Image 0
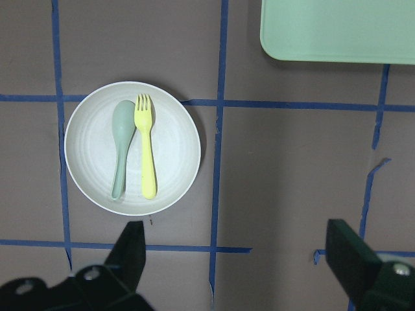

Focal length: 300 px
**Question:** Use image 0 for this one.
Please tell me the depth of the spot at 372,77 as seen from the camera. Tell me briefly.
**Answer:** It's roughly 44.5 cm from the lens.

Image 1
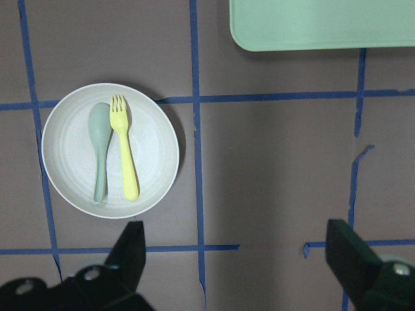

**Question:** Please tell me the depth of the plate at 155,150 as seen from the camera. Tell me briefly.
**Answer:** Approximately 46.3 cm.

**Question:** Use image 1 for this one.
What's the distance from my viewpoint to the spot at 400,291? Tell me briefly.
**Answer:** Around 8.8 cm.

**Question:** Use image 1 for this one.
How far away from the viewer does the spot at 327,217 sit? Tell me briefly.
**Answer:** It's about 48.5 cm away.

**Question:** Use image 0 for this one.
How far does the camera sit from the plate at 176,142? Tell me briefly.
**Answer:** The plate at 176,142 sits about 46.5 cm away.

